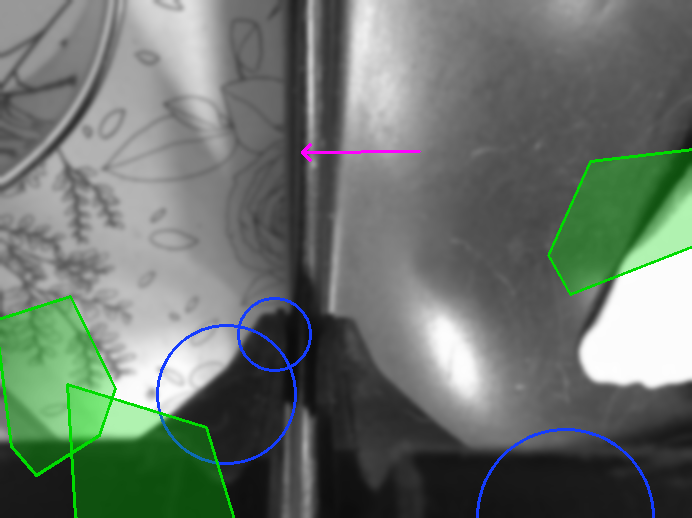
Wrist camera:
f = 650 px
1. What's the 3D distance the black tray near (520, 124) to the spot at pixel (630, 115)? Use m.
0.030 metres
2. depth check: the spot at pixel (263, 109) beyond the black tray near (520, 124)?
no
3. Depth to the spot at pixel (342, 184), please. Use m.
0.142 metres
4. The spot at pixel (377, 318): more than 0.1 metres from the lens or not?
yes
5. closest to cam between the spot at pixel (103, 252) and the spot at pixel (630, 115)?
the spot at pixel (103, 252)
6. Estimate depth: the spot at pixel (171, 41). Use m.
0.113 metres
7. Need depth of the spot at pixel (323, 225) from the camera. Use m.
0.145 metres
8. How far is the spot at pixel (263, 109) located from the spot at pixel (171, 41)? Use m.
0.022 metres
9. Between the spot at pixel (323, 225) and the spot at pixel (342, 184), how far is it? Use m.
0.010 metres
